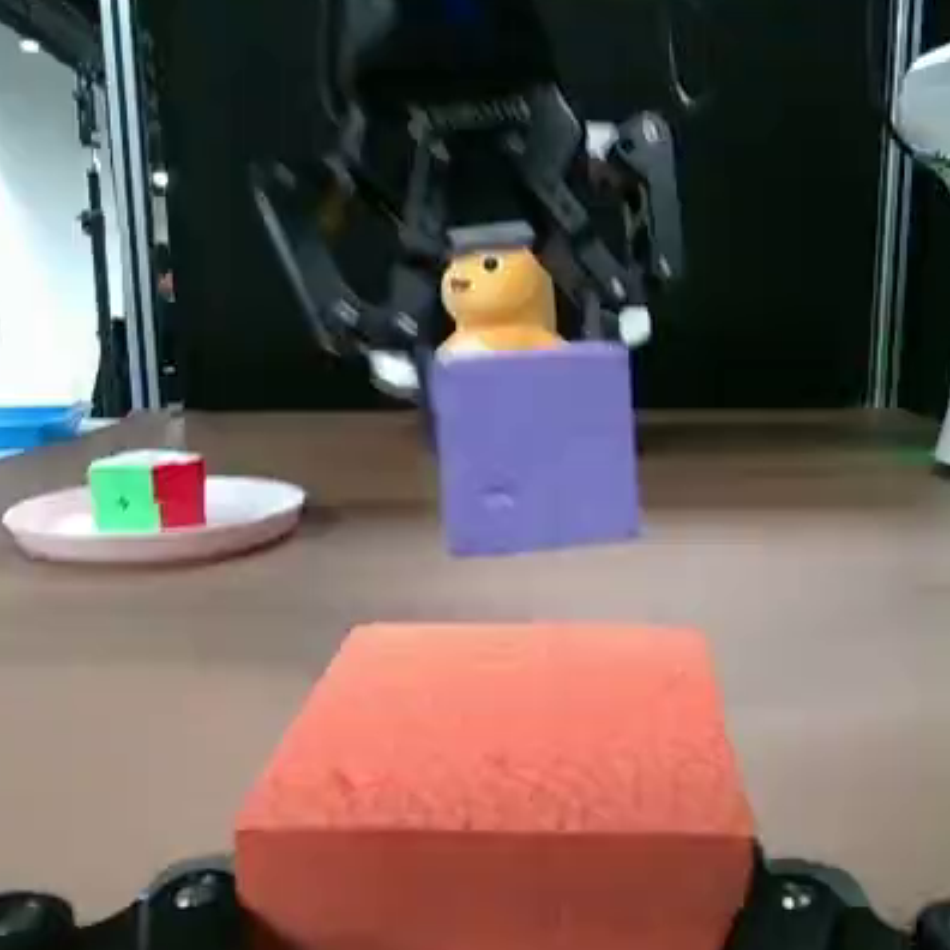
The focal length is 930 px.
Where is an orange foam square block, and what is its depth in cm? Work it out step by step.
Position in the image: (492, 831)
Opposite edges: (236, 842), (752, 842)
Size in pixels = 752 - 236 = 516 px
Real size ≈ 5.7 cm
Depth = focal length * real size / size in pixels = 930 * 5.7 / 516 = 10.3 cm
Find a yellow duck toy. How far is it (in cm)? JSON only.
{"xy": [500, 291], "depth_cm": 94.4}
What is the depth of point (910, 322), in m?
1.466
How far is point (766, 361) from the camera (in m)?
1.494
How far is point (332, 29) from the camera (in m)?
0.436
